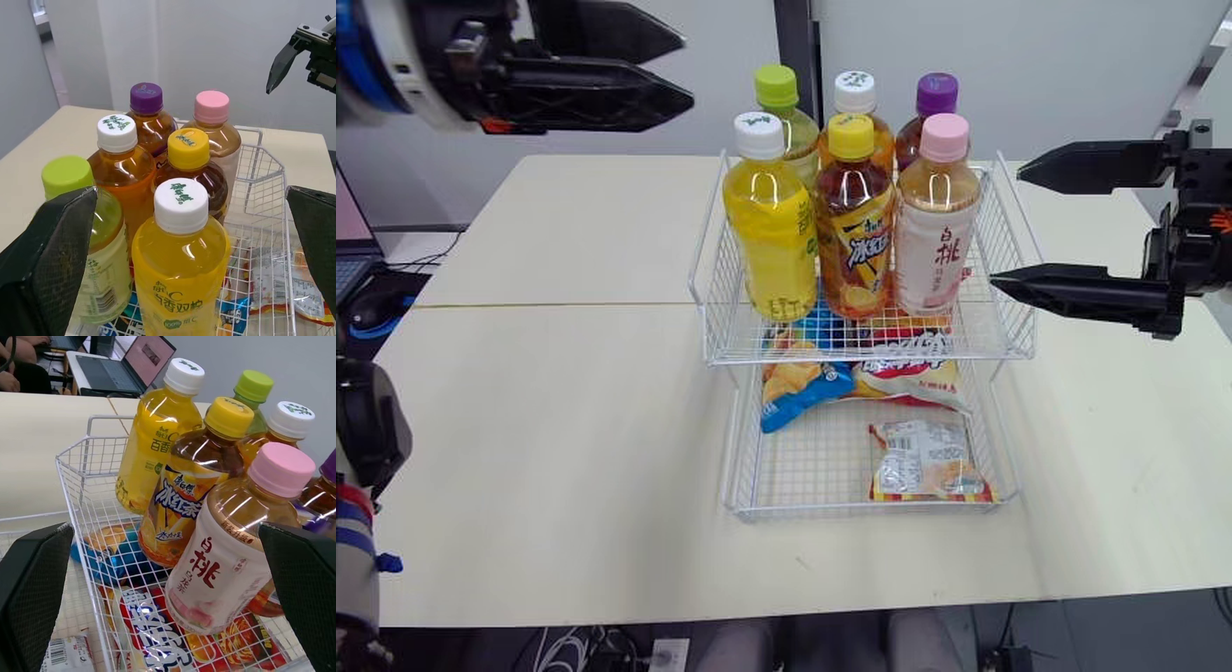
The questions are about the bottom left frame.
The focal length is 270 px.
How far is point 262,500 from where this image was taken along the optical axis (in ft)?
0.573

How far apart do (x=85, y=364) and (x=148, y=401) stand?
125.1 cm

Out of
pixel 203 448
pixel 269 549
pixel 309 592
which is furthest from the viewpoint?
pixel 203 448

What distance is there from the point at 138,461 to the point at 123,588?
0.475 feet

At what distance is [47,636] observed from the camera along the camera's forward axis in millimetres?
74

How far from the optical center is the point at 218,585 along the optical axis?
7.86 inches

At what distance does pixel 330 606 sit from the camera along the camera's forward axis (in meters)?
0.069

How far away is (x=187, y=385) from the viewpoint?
236 mm

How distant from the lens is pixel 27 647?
63 mm

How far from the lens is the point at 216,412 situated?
0.204m

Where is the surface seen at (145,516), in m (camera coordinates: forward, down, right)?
(0.276, 0.013, -0.024)

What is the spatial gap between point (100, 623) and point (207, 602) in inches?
3.28

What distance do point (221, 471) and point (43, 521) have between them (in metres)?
0.343

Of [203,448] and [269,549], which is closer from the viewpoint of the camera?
[269,549]

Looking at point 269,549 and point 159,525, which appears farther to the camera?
point 159,525

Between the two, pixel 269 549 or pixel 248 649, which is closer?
pixel 269 549

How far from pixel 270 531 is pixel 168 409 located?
0.590 feet

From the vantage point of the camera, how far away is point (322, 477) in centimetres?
21.4

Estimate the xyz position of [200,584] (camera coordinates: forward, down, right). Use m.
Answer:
(0.211, 0.061, 0.024)

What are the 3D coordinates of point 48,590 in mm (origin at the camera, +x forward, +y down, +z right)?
(75, 25, -34)

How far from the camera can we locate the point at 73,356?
132.2cm

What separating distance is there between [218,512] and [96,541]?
22.4cm

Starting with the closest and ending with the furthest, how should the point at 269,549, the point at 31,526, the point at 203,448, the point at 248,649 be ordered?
1. the point at 269,549
2. the point at 203,448
3. the point at 248,649
4. the point at 31,526
